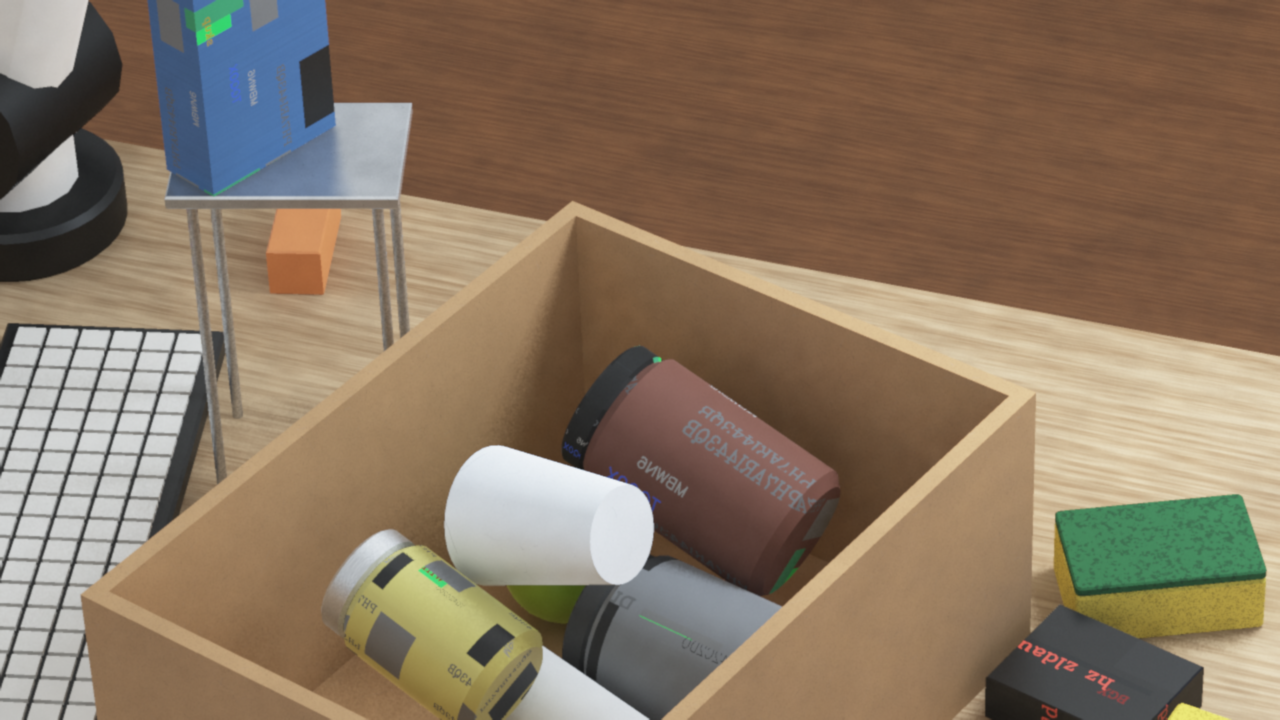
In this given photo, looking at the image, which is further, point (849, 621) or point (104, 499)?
point (104, 499)

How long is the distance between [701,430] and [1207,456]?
34.8 cm

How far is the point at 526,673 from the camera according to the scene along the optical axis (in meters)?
2.379

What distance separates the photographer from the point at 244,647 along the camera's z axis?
2.454 metres

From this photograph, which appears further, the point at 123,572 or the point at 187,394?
the point at 187,394

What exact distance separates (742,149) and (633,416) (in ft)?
5.528

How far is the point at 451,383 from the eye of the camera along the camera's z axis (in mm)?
2529

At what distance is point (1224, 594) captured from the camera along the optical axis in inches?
99.43

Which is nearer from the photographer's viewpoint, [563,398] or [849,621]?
[849,621]

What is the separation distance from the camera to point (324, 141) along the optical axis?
2.563 meters

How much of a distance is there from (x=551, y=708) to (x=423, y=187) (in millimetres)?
1745

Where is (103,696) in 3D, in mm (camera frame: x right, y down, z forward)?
(-268, 168, 2370)

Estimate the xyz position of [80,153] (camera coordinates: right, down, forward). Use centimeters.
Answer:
(-33.9, -12.5, 287.0)

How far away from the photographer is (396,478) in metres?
2.517

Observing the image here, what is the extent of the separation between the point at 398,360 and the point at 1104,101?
1796 millimetres

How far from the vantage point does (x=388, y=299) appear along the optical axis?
8.431 ft

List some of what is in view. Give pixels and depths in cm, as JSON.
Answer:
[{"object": "keyboard", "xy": [84, 486], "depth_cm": 264.5}, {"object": "jar", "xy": [432, 630], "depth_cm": 235.6}]

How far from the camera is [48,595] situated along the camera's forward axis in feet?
8.437
